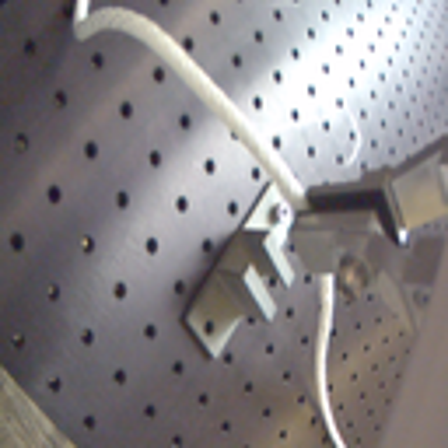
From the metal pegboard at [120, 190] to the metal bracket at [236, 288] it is 7.5 cm.
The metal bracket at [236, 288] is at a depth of 20.6 cm.
